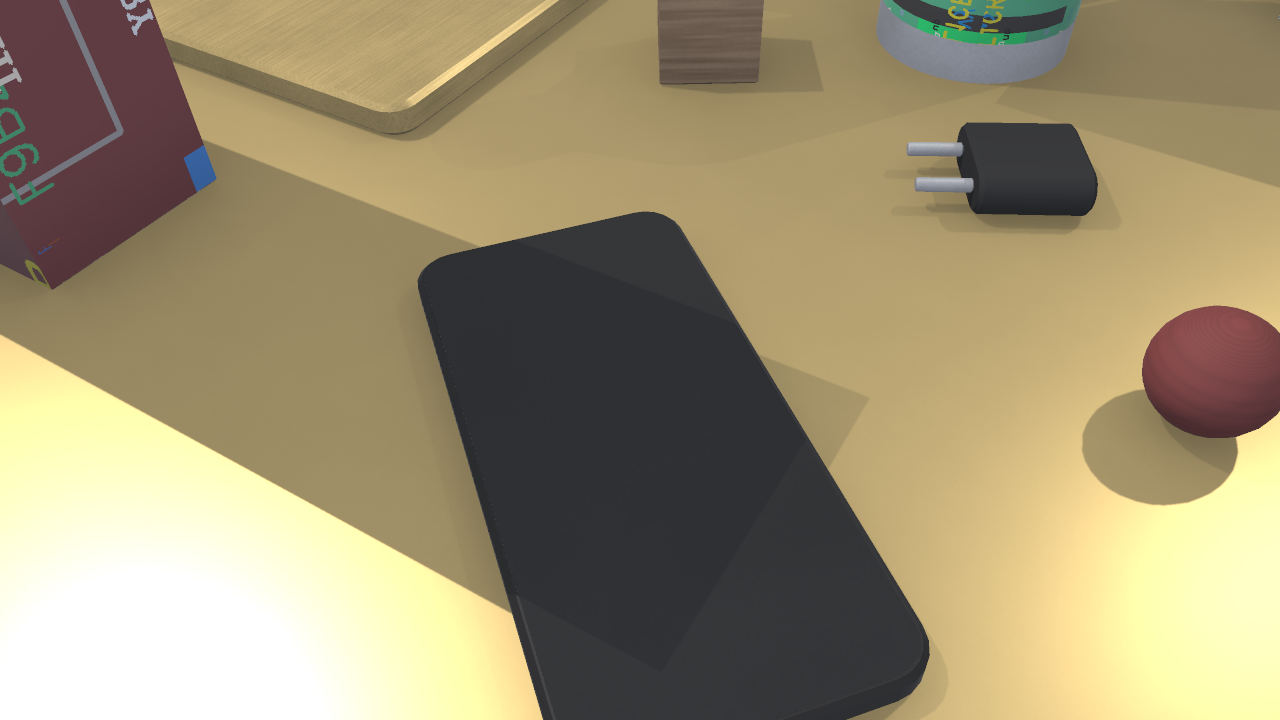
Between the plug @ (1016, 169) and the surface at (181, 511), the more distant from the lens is the plug @ (1016, 169).
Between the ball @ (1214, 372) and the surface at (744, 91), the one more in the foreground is the ball @ (1214, 372).
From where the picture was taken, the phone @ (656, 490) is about 23 centimetres away.
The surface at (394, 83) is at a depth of 35 centimetres.
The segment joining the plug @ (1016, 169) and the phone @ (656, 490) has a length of 15 centimetres.
